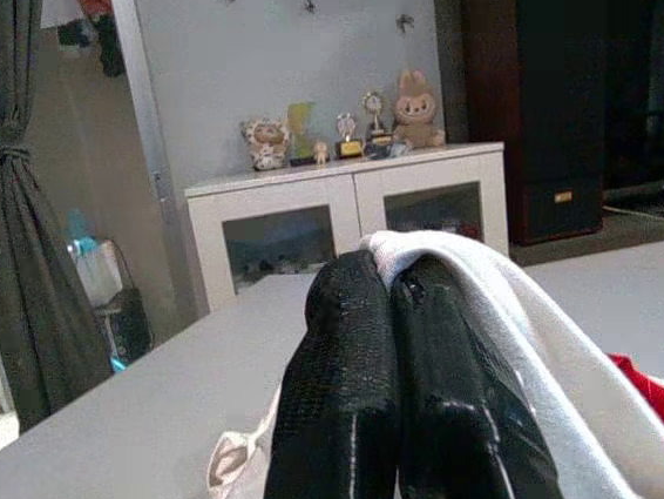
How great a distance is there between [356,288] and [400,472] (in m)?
0.028

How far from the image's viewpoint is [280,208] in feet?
3.417

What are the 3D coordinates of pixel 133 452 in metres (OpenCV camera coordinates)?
(-0.174, 0.178, 0.423)

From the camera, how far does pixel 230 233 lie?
1.048 m

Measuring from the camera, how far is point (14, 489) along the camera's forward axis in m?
0.402

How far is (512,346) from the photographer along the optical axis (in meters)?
0.082

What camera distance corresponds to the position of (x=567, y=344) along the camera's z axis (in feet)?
0.291

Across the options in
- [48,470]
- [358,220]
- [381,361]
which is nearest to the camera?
[381,361]

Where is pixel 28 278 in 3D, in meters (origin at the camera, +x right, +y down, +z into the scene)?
(-0.739, 0.072, 1.171)

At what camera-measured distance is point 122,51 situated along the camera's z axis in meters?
1.274

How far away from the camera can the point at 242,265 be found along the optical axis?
1071 millimetres

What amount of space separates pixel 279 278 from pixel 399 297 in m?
0.830

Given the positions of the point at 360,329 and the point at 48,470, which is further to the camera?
the point at 48,470

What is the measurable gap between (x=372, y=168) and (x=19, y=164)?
2.776 ft

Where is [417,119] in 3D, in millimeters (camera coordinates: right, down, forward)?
(241, -366, 1326)

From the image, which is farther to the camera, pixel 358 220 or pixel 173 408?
pixel 358 220

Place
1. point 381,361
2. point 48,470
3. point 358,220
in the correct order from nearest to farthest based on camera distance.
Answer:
1. point 381,361
2. point 48,470
3. point 358,220

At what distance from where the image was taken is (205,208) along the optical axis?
1.015 m

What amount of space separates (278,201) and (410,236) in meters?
0.963

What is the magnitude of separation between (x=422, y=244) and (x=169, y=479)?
37.2 cm

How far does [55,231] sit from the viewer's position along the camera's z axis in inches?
46.67

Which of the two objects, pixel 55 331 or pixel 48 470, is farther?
pixel 55 331

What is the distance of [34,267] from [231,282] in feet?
1.685
